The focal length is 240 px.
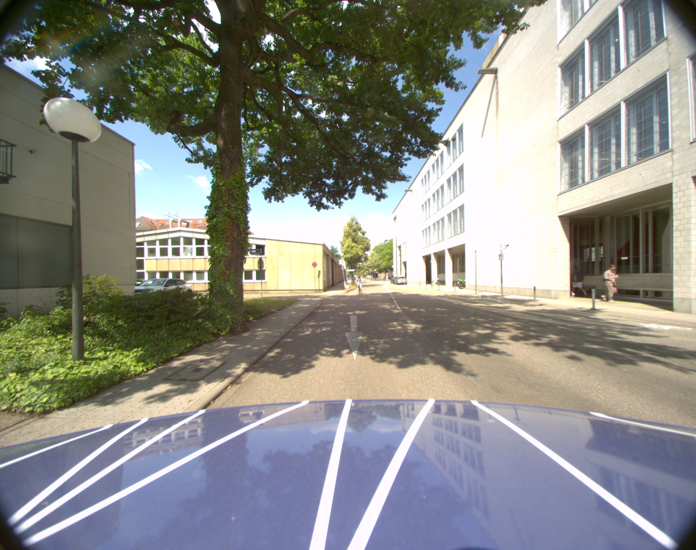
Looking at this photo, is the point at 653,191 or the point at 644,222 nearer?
the point at 653,191

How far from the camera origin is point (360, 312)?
35.4 feet

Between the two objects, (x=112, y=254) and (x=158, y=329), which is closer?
(x=158, y=329)

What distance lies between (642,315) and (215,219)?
567 inches

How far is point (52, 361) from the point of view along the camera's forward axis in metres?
3.53

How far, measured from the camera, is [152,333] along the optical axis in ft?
16.6

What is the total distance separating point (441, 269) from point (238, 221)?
38.8 m

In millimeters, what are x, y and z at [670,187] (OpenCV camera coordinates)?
(12041, -3372, 9157)

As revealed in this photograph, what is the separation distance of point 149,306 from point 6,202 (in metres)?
7.12

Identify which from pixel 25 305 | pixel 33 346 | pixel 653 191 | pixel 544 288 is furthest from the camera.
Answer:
pixel 544 288

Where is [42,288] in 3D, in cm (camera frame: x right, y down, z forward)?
(-1045, 37, 832)

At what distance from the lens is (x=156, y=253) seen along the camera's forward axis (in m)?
24.6

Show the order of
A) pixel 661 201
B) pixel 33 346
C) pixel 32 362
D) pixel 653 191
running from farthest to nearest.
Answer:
pixel 661 201 → pixel 653 191 → pixel 33 346 → pixel 32 362

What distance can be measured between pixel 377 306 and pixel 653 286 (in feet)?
42.8

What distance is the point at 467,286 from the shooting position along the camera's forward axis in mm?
24868

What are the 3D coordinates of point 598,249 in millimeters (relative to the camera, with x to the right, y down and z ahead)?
(17388, -1994, 17022)

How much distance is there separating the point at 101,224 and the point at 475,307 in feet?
54.2

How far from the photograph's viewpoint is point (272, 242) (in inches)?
957

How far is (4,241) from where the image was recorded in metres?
7.44

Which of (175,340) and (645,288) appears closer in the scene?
(175,340)

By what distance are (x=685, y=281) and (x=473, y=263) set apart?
1510 centimetres

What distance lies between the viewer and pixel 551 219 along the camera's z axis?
46.7ft

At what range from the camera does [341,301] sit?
1615 cm
